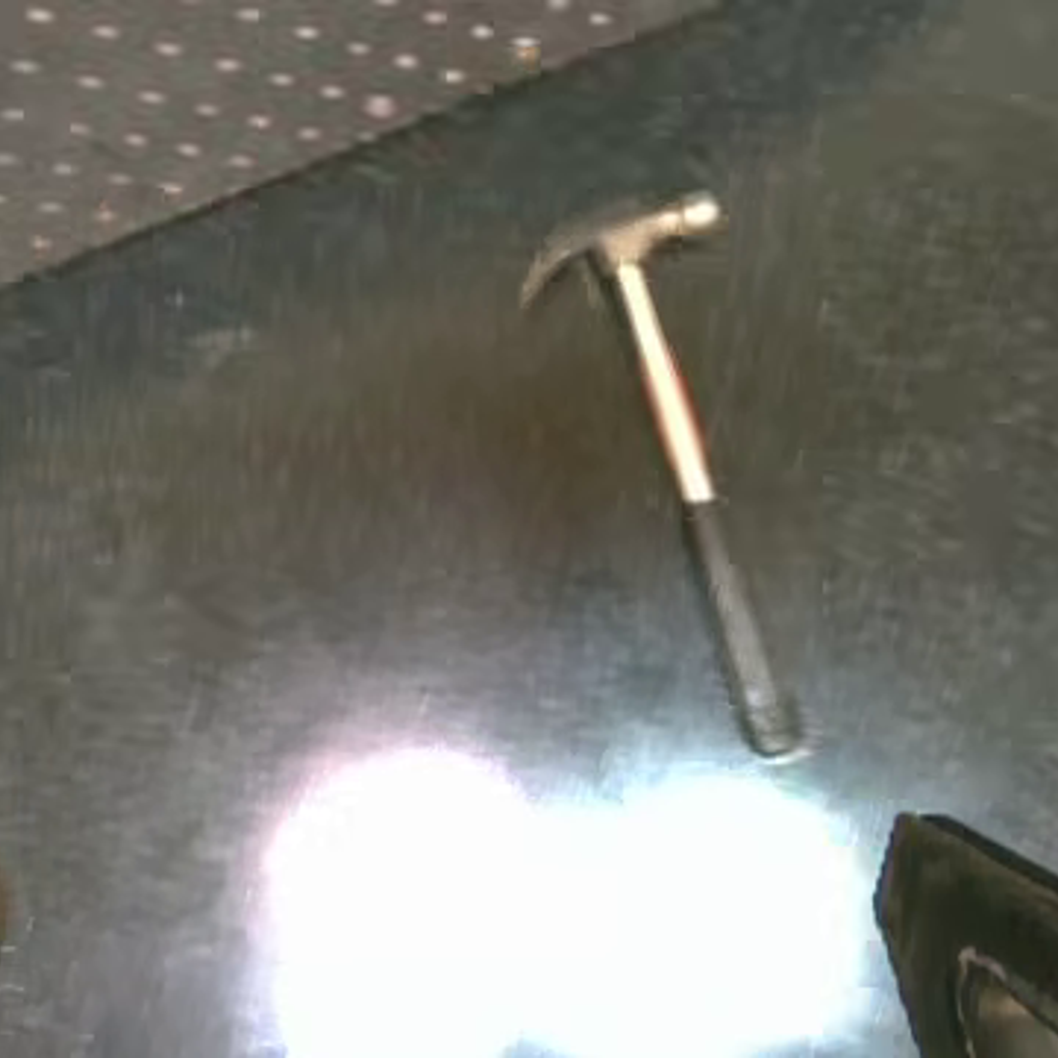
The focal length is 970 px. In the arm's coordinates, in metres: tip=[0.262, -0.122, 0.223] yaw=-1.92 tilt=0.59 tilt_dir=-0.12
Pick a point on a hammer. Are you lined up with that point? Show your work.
Hammer: pixel (689, 468)
Spot straight below the gripper: (549, 686)
Gap right in the picture ≈ 0.045 m
Gap up in the picture ≈ 0.073 m
Picture right, in the arm's axes = (cos(yaw), sin(yaw)) = (cos(-1.92), sin(-1.92)) = (-0.342, -0.940)
Picture up, in the arm's axes = (-sin(yaw), cos(yaw)) = (0.940, -0.342)
Move = gap right · picture right + gap up · picture up = 0.045 · (-0.342, -0.940) + 0.073 · (0.940, -0.342) = (0.053, -0.067) m
New position = tip + move = (0.262, -0.122) + (0.053, -0.067) = (0.315, -0.189) m
Distance to move = √(0.053² + (-0.067)²) = 0.085 m
Lined up (within 0.02 m)? 0.085 ≥ 0.02, so no
